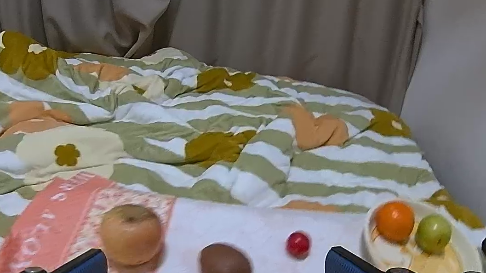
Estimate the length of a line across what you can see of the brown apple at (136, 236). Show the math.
True span ≈ 7.2 cm
Opposite edges: (99, 239), (164, 234)
Apparent span = √((164 - 99)² + (239 - 234)²) = 65 px
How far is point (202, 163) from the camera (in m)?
0.856
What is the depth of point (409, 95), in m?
1.331
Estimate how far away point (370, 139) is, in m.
1.043
